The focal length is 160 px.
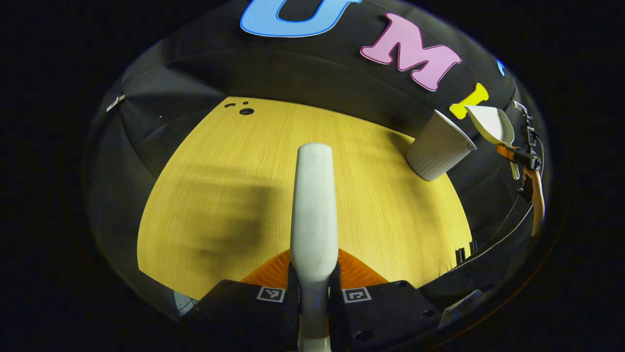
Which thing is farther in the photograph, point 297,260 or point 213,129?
point 213,129

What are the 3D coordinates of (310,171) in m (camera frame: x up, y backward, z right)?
(0.007, -0.137, -0.001)

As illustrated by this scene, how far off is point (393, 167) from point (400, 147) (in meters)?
0.190

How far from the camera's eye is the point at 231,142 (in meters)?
0.383

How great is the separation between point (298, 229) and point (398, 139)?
2.385ft

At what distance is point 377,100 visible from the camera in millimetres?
542

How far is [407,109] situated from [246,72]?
706mm

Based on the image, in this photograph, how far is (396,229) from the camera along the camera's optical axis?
33.7 centimetres

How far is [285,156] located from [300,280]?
1.129 ft

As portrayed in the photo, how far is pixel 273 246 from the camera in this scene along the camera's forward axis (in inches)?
9.95

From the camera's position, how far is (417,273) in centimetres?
26.1

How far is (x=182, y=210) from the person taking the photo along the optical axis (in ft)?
0.777

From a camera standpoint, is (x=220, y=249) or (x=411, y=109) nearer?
(x=220, y=249)

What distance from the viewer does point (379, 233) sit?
0.319 meters

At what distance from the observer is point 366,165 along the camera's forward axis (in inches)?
18.00

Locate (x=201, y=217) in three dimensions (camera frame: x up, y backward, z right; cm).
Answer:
(-8.8, -24.6, -22.0)

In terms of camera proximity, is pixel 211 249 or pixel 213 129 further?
pixel 213 129
